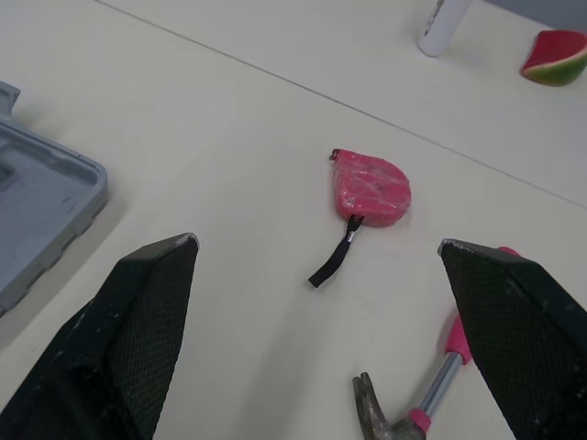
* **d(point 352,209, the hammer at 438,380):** 11.8 centimeters
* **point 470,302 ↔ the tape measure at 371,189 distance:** 17.9 centimeters
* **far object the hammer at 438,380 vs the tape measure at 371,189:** the tape measure
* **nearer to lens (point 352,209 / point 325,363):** point 325,363
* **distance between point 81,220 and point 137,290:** 16.2 centimeters
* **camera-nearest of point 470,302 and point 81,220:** point 470,302
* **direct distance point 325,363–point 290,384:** 2.3 centimeters
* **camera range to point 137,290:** 6.5 centimeters
